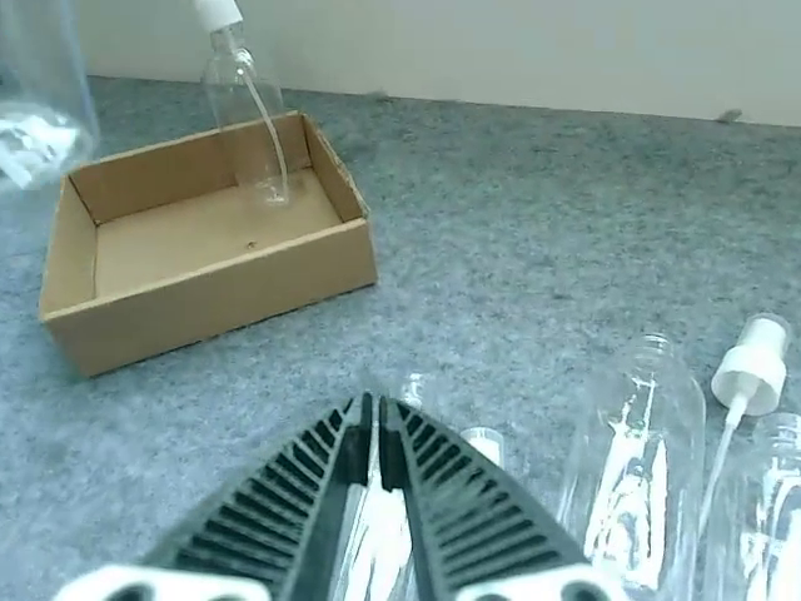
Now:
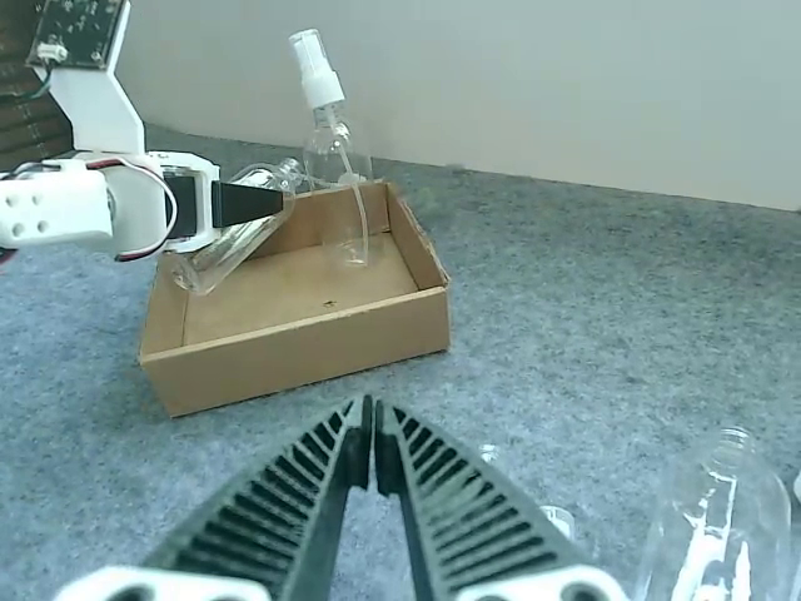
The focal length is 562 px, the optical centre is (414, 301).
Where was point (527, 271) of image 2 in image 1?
[453, 197]
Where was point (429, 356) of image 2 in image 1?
[358, 290]
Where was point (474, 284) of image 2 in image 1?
[401, 215]
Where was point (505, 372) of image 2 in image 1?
[434, 300]
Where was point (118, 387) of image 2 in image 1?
[27, 351]
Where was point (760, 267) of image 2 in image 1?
[681, 177]
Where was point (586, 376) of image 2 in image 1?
[514, 296]
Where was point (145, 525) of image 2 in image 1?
[69, 490]
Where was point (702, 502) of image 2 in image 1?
[625, 408]
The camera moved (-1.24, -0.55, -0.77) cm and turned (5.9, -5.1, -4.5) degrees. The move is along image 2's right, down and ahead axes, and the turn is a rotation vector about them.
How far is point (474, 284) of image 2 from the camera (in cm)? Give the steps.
Same point in image 1: (401, 215)
Lens distortion: small
With the camera's turn undone = (401, 215) rotated by (-5.9, 5.1, 4.5) degrees = (455, 275)
Shift in x = 455 - 474 = -19 px
Pixels from centre = 455 - 414 = 41 px
Depth = (focal length * move right - pixels from centre * move ahead) / shift = (562 * (-1.24) - 41 * (-0.77)) / (-19) = (-696.88 - (-31.57)) / (-19) = -665.31 / (-19) = 35.0 cm
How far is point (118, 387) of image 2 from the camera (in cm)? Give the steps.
Same point in image 1: (27, 351)
Lens distortion: small
With the camera's turn undone = (27, 351) rotated by (-5.9, 5.1, 4.5) degrees = (88, 378)
Shift in x = 88 - 118 = -30 px
Pixels from centre = 88 - 414 = -326 px
Depth = (focal length * move right - pixels from centre * move ahead) / shift = (562 * (-1.24) - (-326) * (-0.77)) / (-30) = (-696.88 - 251.02) / (-30) = -947.9 / (-30) = 31.6 cm
